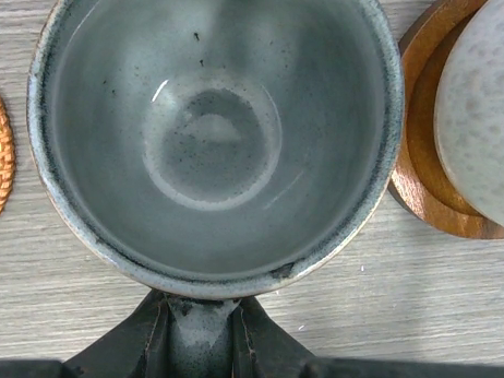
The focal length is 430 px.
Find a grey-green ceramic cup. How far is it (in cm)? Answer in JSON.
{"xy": [215, 119], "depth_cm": 11.8}
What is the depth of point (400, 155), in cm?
17.9
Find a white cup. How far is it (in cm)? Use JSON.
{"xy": [493, 114], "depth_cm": 12.3}
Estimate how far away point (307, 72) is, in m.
0.10
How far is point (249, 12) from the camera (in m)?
0.10
